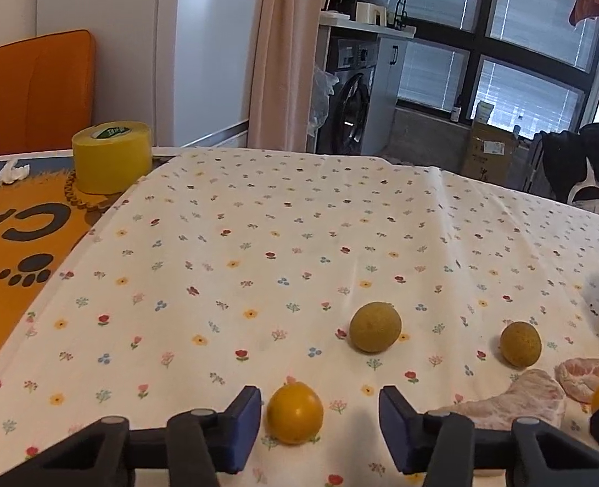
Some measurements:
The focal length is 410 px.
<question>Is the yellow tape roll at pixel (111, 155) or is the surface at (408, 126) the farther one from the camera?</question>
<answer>The surface at (408, 126) is farther.</answer>
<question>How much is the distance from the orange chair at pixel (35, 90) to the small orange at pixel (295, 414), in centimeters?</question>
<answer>That's roughly 98.0 centimeters.</answer>
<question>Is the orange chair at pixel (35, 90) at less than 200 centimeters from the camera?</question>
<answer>Yes</answer>
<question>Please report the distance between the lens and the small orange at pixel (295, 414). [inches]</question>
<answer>Close to 6.1 inches.</answer>
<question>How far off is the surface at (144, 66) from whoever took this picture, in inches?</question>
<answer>Around 30.9 inches.</answer>
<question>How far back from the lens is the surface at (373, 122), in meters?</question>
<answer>I'd estimate 2.274 meters.</answer>
